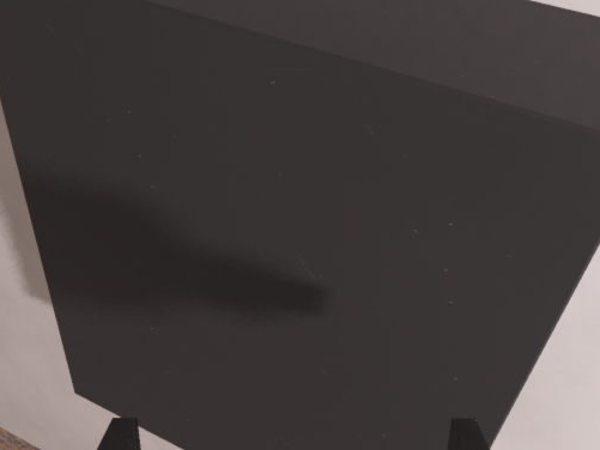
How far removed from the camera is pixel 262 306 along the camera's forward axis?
7.37 inches

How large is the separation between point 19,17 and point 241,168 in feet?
0.241

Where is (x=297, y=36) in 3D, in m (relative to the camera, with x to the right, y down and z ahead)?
(-0.001, -0.043, 0.133)

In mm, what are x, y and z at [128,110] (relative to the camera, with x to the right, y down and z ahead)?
(-47, -31, 164)

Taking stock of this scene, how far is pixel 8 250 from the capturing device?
385mm

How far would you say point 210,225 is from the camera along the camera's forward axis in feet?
0.578

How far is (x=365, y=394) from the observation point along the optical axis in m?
0.190

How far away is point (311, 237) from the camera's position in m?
0.161

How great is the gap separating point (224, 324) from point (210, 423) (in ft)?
0.212

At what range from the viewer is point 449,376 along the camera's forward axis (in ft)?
0.551

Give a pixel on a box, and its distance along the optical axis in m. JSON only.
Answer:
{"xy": [302, 186], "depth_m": 0.152}

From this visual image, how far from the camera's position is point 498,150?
0.123m

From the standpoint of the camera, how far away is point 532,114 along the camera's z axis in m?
0.115

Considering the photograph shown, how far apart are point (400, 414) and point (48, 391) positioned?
0.386 metres
